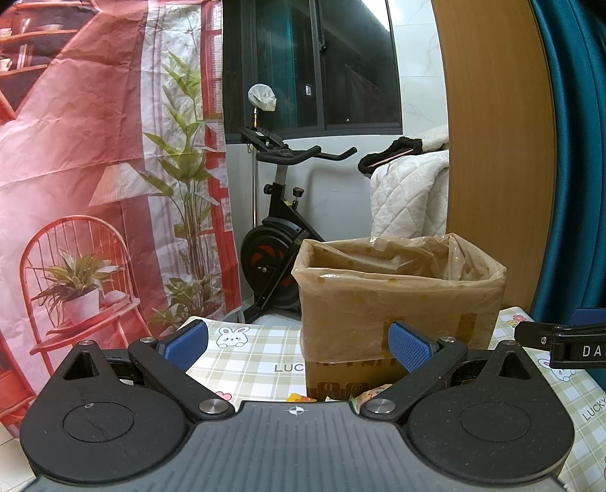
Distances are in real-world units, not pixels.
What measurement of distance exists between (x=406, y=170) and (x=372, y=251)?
0.471 meters

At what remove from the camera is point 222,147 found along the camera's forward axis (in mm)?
1068

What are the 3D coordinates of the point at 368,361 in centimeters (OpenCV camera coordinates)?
(9.2, 13.9, 33.7)

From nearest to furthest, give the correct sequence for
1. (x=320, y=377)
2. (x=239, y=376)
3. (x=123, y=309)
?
(x=320, y=377), (x=239, y=376), (x=123, y=309)

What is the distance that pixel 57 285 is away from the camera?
0.599 meters

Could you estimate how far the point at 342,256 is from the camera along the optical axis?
51.4 cm

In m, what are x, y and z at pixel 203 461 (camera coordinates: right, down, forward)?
(-0.017, 0.039, 0.041)

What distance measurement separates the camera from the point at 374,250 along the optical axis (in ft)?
1.657

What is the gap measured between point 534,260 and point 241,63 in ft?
6.079

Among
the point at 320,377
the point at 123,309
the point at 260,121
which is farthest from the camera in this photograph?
the point at 260,121

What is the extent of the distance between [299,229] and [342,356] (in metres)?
1.005

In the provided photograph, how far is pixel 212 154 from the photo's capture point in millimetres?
1036

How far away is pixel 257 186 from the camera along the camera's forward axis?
1587 millimetres

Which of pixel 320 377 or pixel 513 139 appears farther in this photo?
pixel 513 139

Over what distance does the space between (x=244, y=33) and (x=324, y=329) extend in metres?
1.946

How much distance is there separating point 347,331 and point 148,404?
0.299 m

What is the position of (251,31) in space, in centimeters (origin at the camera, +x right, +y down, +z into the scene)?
(-29.7, -146.0, 145.4)

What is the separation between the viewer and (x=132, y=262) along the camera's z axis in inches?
32.45

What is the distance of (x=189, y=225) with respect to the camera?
3.307 ft

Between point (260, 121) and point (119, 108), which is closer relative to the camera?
point (119, 108)

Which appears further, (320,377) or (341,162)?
(341,162)

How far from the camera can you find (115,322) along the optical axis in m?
0.773

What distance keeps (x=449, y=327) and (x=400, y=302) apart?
0.089 m
